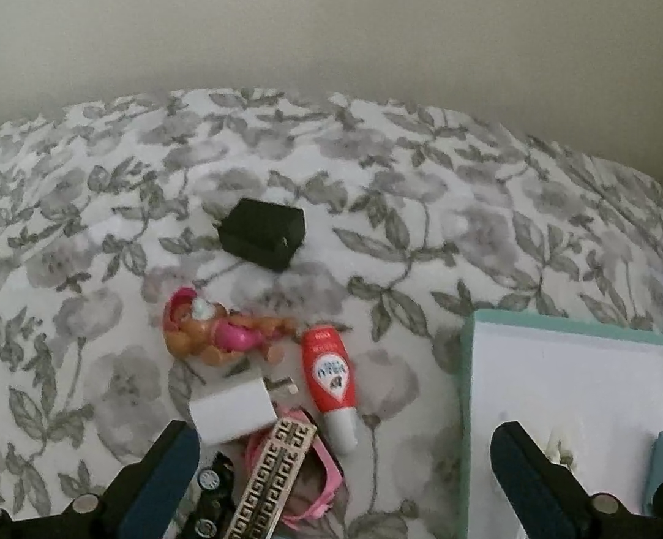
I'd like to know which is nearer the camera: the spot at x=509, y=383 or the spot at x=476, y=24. The spot at x=509, y=383
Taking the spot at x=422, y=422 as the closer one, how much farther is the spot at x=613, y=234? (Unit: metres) Approx. 0.108 meters
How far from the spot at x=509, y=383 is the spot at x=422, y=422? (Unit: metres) Approx. 0.068 meters
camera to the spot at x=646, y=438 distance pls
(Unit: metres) Approx. 0.196 meters
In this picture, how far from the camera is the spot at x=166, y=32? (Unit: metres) Approx. 0.398 meters
